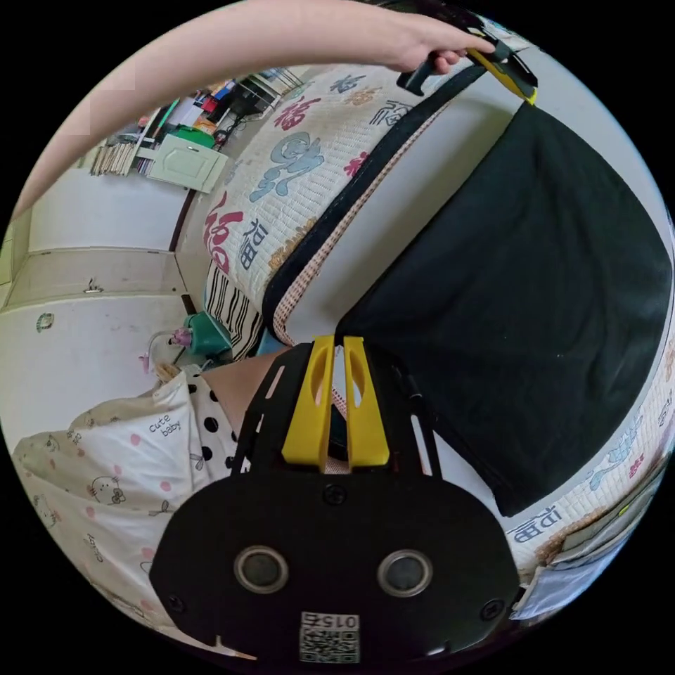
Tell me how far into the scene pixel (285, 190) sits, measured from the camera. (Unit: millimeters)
406 mm from the camera.
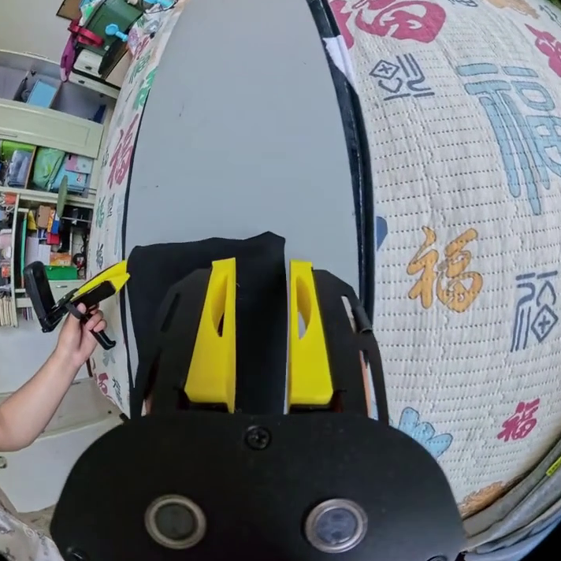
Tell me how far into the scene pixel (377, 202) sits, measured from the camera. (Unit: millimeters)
236 mm from the camera.
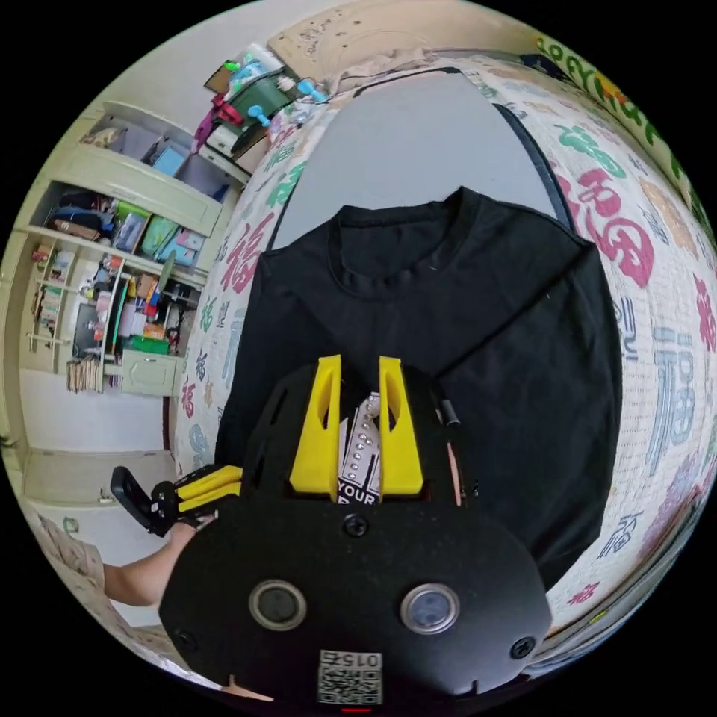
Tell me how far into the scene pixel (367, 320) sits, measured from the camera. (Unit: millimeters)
327 mm from the camera.
